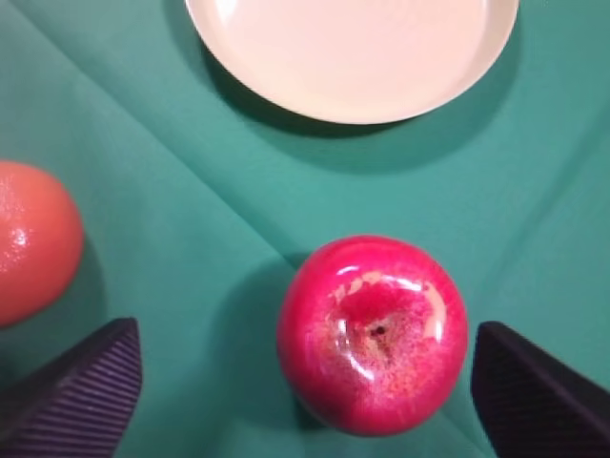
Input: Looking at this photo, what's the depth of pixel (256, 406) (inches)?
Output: About 8.9 inches.
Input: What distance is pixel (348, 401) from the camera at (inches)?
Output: About 6.5 inches.
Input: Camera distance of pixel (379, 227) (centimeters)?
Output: About 24.7 centimeters.
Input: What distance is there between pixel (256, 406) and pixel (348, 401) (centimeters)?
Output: About 7.5 centimeters.
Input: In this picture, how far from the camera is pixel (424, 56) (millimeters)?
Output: About 265 millimeters.
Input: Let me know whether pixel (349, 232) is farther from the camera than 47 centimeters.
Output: No.
